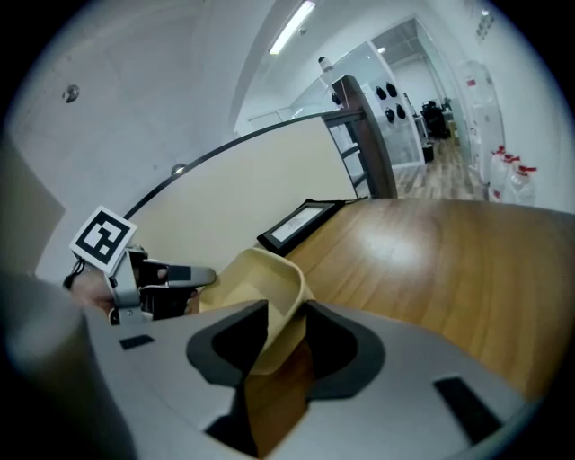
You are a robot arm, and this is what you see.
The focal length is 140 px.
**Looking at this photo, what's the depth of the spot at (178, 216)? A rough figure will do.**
Around 260 mm.

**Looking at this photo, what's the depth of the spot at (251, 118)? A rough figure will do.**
Around 2510 mm.

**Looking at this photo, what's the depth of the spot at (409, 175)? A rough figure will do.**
Around 1625 mm.

